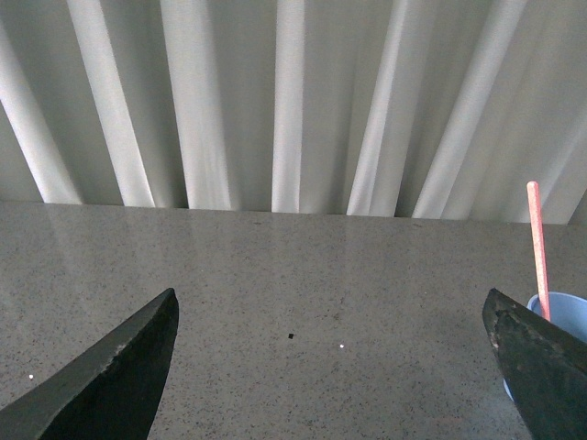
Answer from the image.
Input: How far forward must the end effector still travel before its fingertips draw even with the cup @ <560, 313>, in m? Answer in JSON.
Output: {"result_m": 0.185}
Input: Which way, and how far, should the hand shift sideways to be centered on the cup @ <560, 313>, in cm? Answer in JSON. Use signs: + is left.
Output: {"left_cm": -25.1}
